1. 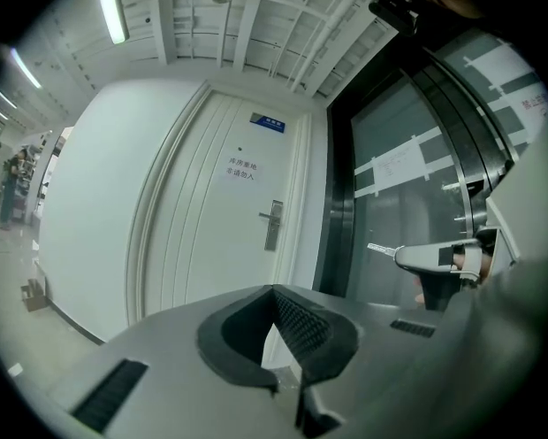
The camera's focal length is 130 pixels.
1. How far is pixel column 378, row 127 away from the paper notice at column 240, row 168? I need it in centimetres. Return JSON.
{"result_cm": 103.5}
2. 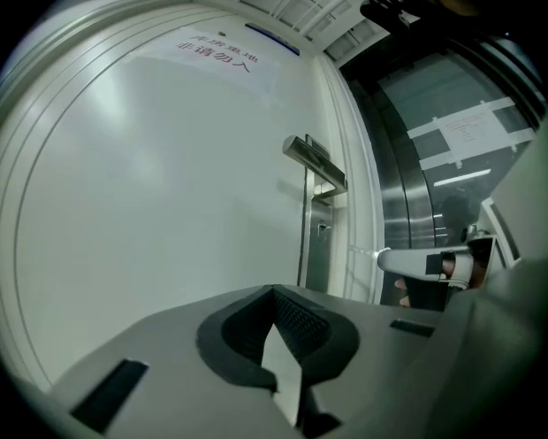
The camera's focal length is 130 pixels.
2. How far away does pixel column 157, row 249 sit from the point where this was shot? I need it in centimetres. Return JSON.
{"result_cm": 11.2}
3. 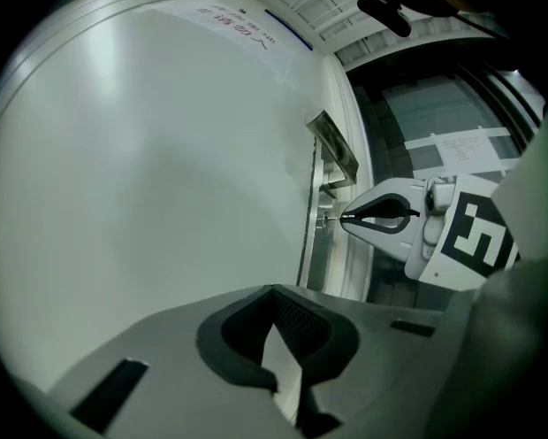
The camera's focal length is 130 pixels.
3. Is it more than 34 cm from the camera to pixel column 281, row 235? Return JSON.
{"result": false}
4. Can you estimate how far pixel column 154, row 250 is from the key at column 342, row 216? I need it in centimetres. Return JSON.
{"result_cm": 21.3}
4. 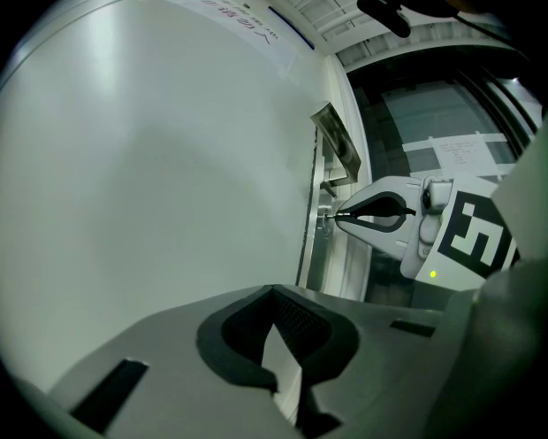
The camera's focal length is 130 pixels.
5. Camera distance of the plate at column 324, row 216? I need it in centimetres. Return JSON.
{"result_cm": 19.6}
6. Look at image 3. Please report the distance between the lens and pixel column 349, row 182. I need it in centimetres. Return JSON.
{"result_cm": 18.7}
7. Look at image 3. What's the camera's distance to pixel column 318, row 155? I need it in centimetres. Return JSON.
{"result_cm": 20.9}
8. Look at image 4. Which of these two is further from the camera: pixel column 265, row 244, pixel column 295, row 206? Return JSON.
{"result": "pixel column 295, row 206"}
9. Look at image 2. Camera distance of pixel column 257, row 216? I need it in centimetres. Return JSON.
{"result_cm": 17.8}
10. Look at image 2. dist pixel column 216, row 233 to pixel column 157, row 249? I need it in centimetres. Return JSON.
{"result_cm": 6.7}
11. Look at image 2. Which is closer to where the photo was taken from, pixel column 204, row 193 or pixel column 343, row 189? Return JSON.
{"result": "pixel column 204, row 193"}
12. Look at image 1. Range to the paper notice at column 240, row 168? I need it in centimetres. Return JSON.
{"result_cm": 86.5}
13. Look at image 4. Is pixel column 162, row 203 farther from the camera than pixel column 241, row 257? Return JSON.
{"result": false}
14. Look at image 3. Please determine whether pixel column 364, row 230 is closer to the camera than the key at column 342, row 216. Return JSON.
{"result": true}
